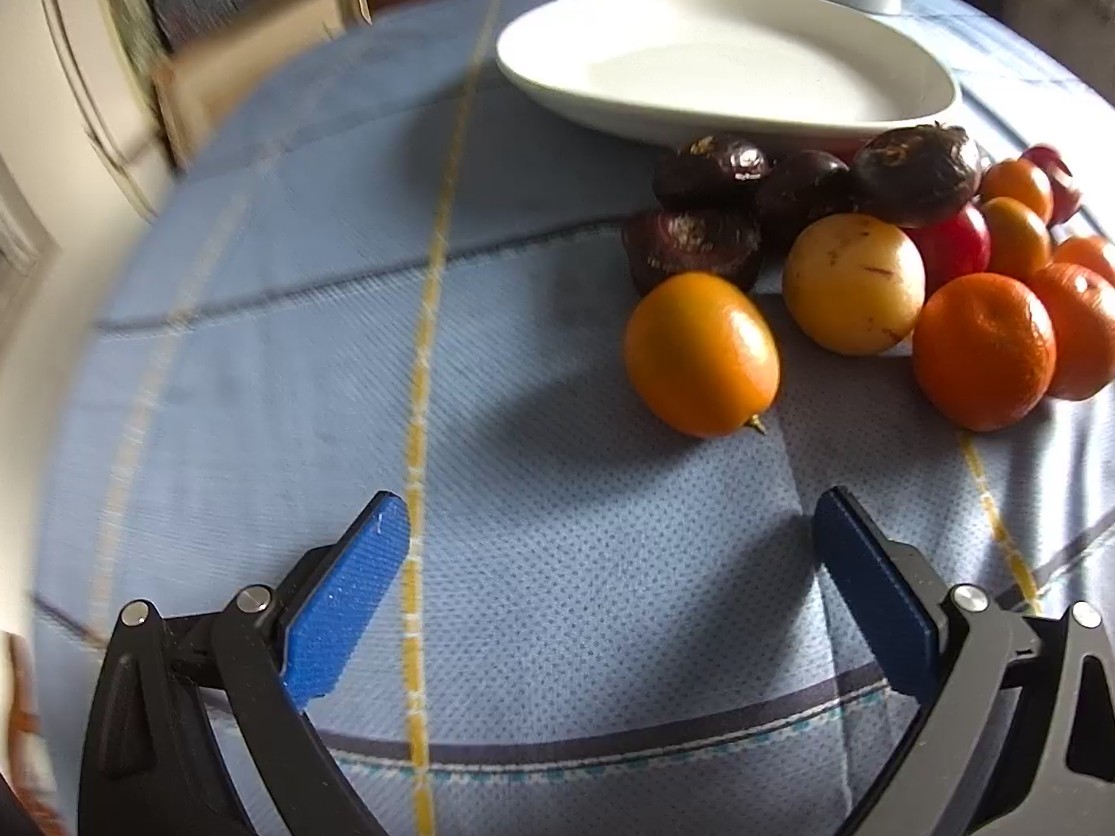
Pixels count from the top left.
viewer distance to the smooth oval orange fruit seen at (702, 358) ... 11 cm.
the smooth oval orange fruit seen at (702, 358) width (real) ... 4 cm.
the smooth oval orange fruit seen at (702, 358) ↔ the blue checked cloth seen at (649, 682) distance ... 7 cm.
